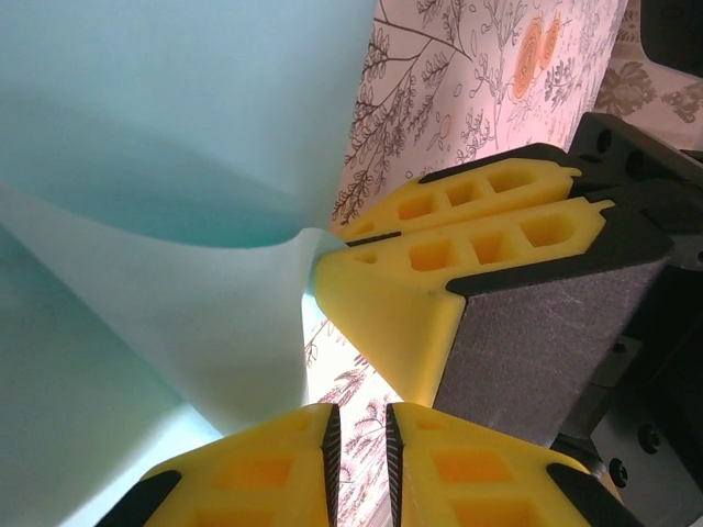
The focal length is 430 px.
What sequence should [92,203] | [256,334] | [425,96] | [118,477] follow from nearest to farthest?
[92,203]
[118,477]
[256,334]
[425,96]

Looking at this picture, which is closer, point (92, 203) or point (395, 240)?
point (92, 203)

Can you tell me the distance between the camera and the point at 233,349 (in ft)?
0.330

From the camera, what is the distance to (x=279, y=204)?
0.096m

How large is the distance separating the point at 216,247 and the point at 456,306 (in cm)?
4.8

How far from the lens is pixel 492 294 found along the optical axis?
77mm

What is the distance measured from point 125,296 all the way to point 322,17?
0.219ft

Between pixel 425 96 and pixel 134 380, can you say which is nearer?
pixel 134 380

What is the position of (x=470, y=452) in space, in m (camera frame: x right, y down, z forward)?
(0.019, 0.031, 0.070)

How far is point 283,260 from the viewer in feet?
0.335

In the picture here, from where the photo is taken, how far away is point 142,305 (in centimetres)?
7.5

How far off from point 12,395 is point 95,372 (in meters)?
0.012

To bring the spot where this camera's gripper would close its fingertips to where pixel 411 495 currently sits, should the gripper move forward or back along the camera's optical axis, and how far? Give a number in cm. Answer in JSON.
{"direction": "back", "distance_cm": 3.3}

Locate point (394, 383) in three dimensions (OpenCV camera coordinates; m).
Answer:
(0.009, 0.027, 0.097)

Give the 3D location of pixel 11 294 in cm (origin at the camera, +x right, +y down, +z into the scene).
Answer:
(-4.6, 0.4, 5.7)

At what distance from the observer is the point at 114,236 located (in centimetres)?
6.7

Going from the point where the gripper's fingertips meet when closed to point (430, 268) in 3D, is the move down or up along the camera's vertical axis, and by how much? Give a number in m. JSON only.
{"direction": "up", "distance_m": 0.033}

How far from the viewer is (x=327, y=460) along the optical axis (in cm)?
7.4

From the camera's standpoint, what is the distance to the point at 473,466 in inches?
2.79

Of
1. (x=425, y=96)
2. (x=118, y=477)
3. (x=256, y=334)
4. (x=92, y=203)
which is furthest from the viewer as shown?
(x=425, y=96)

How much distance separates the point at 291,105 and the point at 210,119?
21mm

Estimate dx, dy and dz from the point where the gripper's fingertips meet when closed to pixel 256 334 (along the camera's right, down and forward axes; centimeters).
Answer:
(-2.6, -1.7, 1.1)

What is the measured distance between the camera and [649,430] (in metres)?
0.097

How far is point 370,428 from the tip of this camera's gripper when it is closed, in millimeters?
125

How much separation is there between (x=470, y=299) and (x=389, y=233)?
0.101 ft
